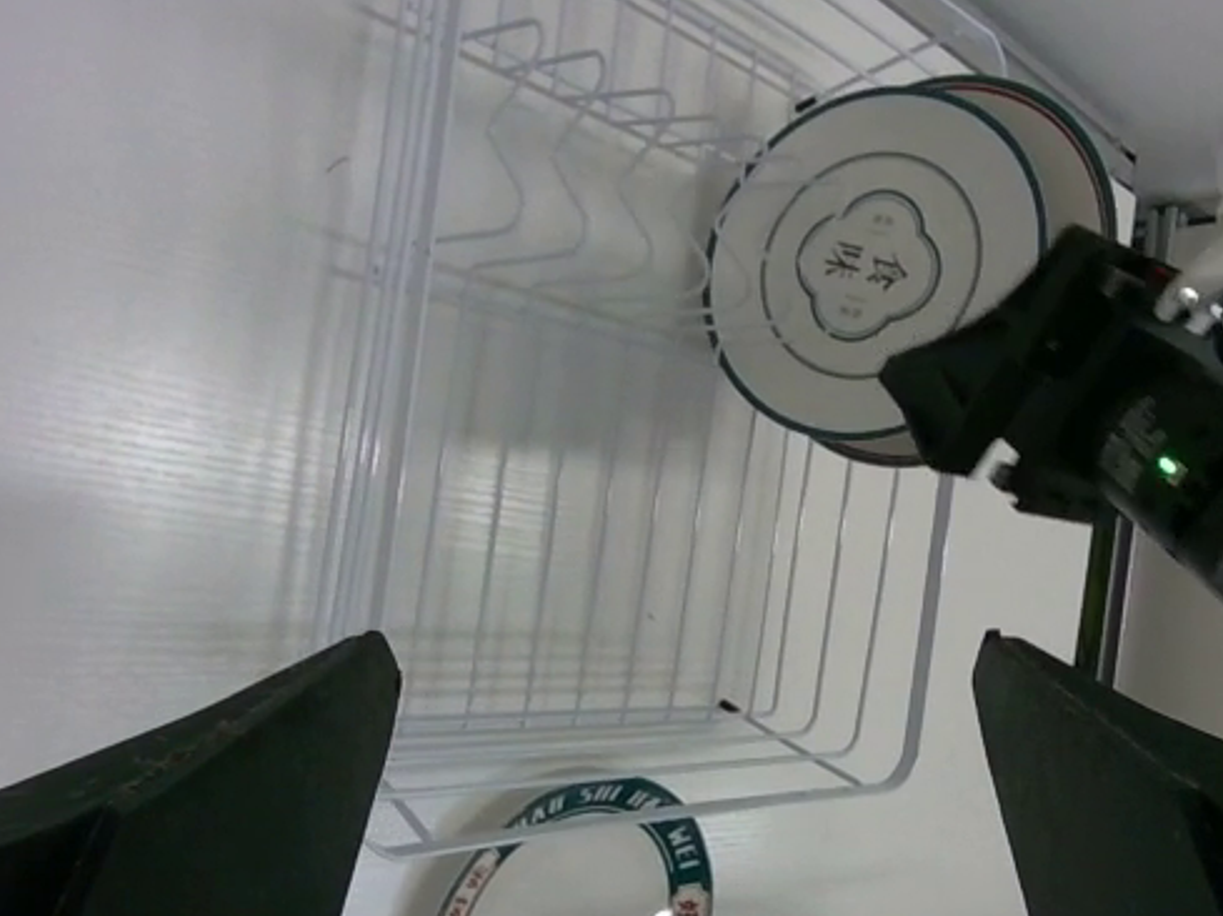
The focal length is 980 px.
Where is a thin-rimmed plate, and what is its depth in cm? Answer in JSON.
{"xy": [884, 221], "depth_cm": 49.8}
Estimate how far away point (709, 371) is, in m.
0.550
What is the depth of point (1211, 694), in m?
0.976
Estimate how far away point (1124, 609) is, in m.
1.042
